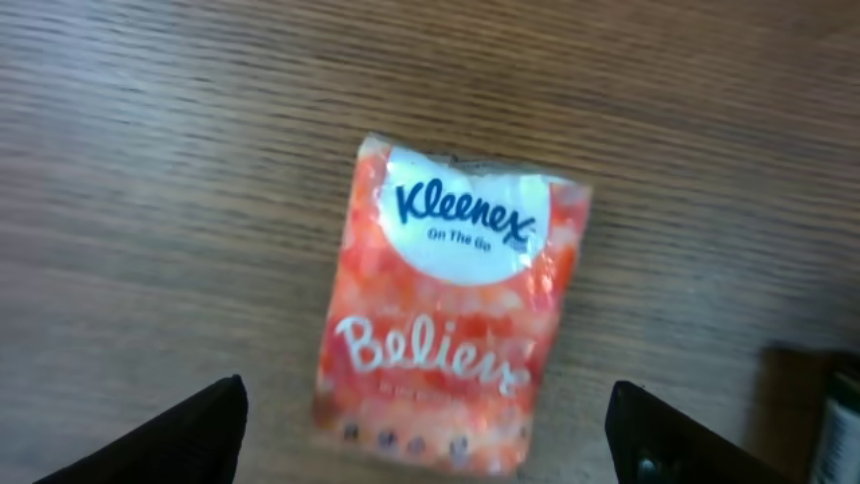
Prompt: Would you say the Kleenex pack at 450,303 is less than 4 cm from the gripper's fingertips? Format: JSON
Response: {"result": true}

